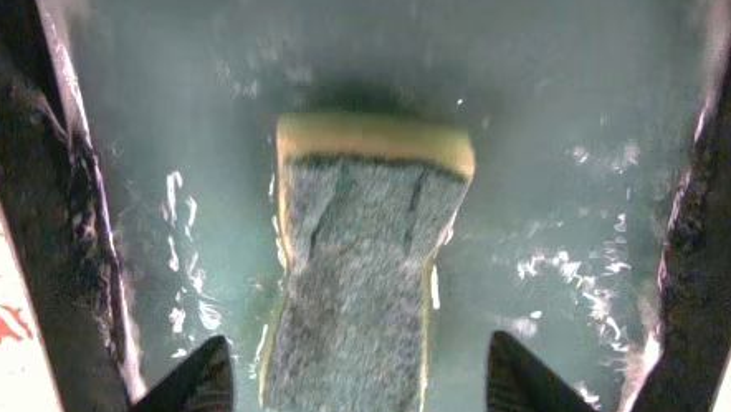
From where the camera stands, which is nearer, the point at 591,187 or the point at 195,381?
the point at 195,381

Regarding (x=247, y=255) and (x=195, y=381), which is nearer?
(x=195, y=381)

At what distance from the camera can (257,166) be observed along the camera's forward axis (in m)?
0.16

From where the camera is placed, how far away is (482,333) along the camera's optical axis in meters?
0.18

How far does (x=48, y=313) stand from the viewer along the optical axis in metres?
0.14

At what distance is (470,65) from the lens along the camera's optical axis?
14.4 centimetres

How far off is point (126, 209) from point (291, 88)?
63mm

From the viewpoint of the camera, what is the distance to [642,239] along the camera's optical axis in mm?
171

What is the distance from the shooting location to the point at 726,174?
14.8 centimetres

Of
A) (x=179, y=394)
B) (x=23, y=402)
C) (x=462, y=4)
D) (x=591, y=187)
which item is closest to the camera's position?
(x=179, y=394)

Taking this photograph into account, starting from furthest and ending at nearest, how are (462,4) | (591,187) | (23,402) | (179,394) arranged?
(23,402) → (591,187) → (462,4) → (179,394)

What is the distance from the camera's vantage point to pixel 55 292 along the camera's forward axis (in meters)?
0.14

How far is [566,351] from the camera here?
190 millimetres

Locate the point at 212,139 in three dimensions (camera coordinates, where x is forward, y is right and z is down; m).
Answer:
(0.152, -0.043, -0.019)

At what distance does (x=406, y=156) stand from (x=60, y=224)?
0.10 meters

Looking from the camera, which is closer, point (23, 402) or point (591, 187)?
point (591, 187)

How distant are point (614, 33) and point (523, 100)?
0.096ft

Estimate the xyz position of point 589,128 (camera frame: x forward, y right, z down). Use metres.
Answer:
(0.153, 0.065, -0.022)

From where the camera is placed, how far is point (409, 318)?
161mm

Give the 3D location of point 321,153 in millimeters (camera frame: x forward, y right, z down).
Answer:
(145, -12, -14)

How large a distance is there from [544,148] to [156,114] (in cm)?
11.1

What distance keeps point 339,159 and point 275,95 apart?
0.084 ft
